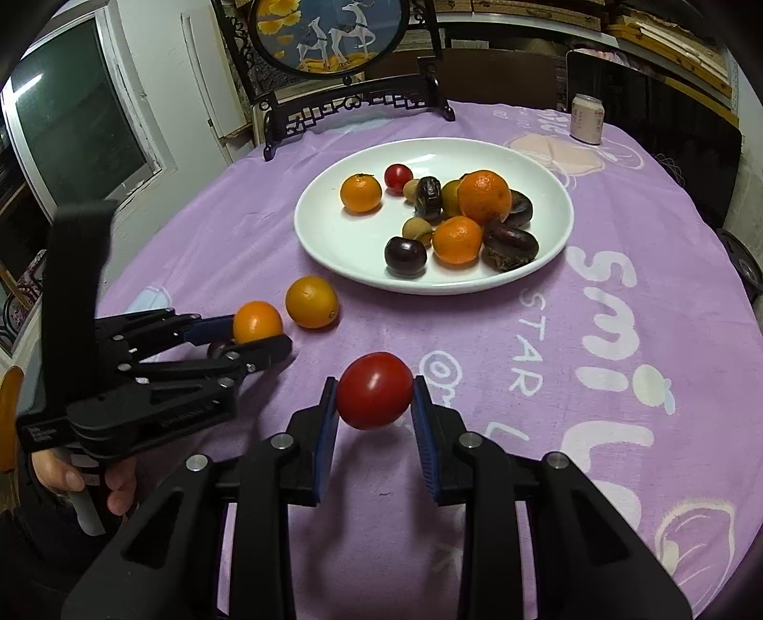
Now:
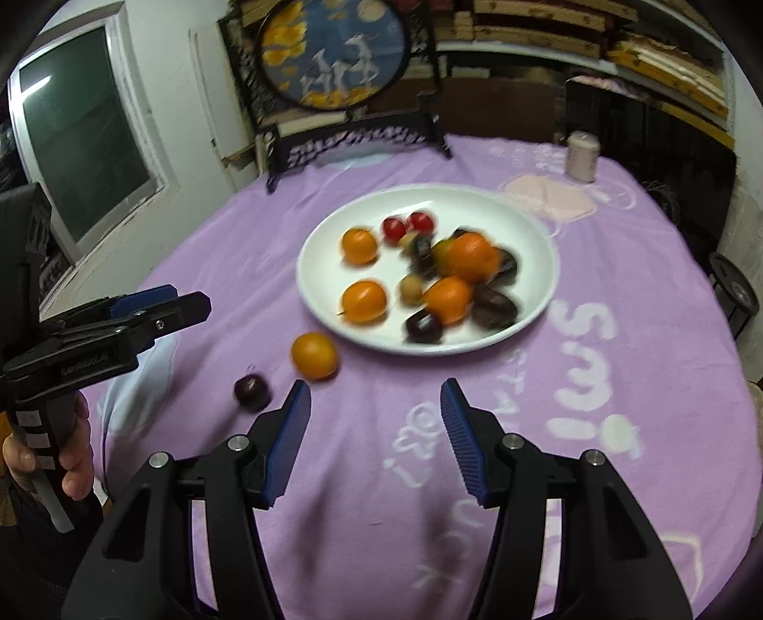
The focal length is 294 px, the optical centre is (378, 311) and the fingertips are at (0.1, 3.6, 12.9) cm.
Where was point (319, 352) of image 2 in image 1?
[317, 298]
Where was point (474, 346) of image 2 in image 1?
[491, 282]
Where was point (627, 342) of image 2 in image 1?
[649, 291]
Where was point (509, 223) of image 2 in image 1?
[518, 170]
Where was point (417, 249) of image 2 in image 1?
[424, 190]
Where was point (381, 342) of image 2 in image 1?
[386, 282]
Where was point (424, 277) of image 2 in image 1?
[431, 220]
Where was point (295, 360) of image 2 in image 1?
[291, 309]
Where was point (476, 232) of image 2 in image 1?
[487, 170]
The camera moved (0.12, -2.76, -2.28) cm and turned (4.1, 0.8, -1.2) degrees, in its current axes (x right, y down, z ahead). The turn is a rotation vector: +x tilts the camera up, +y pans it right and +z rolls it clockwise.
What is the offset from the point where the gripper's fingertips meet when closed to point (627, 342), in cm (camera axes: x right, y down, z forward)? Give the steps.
Match in image 1: (649, 291)
Lens distortion: too large to triangulate
Estimated depth ≈ 19.2 cm
Right of the camera ≈ 22.5 cm
Down from the camera ≈ 2.8 cm
Offset = (right, down, depth) − fingertips = (22.5, 2.8, 19.2) − (0.1, 3.6, 12.9) = (22.4, -0.8, 6.3) cm
Between the fingers? no
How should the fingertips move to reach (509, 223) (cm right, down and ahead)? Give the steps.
Match in image 1: (518, 170)
Lens distortion: too large to triangulate
Estimated depth ≈ 30.0 cm
Right of the camera ≈ 14.9 cm
Down from the camera ≈ -10.1 cm
Offset = (right, down, depth) − fingertips = (14.9, -10.1, 30.0) − (0.1, 3.6, 12.9) = (14.8, -13.7, 17.1) cm
Between the fingers? no
